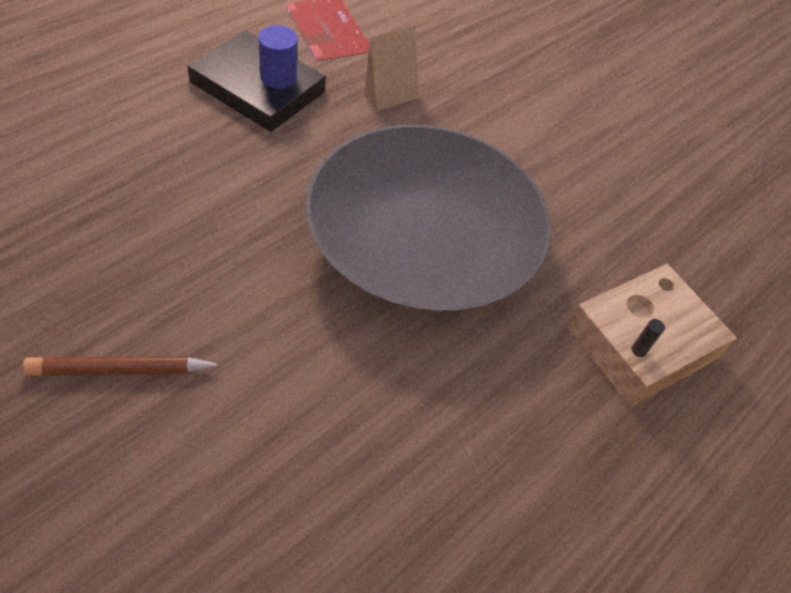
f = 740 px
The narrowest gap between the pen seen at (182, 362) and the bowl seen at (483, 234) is 9.3 centimetres.
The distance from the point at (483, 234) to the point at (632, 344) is 13.4 centimetres.
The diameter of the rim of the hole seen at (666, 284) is 1.1 centimetres.
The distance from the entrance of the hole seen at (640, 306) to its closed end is 0.8 centimetres.
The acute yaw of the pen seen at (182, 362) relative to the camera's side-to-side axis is 5 degrees.
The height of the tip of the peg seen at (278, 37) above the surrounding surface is 3.7 centimetres.
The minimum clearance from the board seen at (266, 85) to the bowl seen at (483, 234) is 7.3 centimetres.
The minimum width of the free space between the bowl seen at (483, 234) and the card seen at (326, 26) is 13.3 centimetres.
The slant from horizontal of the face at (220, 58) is 0 degrees.
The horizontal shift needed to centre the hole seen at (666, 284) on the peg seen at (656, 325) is 6.2 centimetres.
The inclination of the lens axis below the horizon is 54 degrees.
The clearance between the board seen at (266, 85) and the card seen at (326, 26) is 2.7 centimetres.
